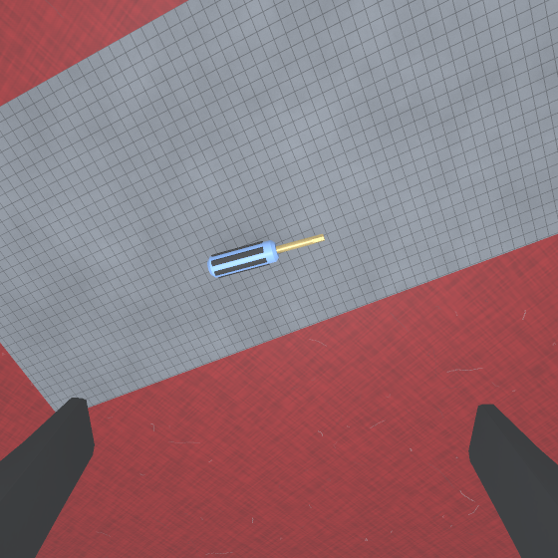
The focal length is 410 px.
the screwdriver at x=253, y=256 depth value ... 0.354 m
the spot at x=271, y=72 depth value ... 0.317 m
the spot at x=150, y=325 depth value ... 0.406 m
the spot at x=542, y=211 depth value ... 0.350 m
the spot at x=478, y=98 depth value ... 0.318 m
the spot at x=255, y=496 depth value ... 0.491 m
